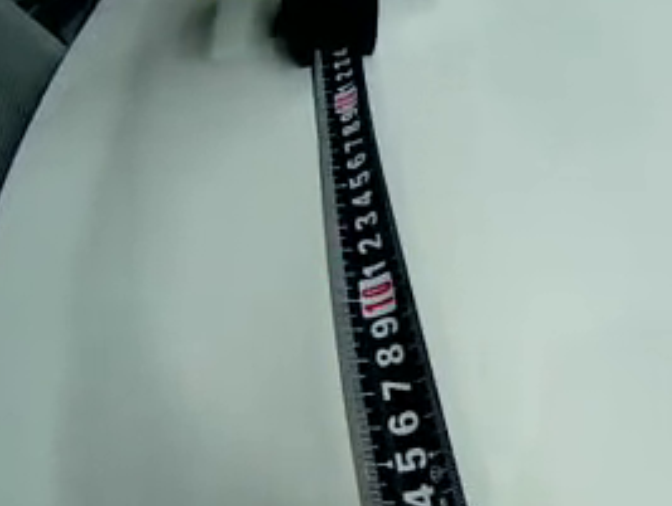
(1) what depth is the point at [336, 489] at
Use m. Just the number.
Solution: 0.135
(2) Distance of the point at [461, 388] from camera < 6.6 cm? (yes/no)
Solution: no
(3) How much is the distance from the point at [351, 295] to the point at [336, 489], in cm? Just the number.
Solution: 5.7
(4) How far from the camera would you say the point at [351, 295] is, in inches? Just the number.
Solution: 6.3
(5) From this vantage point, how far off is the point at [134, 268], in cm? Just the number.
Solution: 19.9
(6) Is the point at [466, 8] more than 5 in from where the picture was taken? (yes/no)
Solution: yes
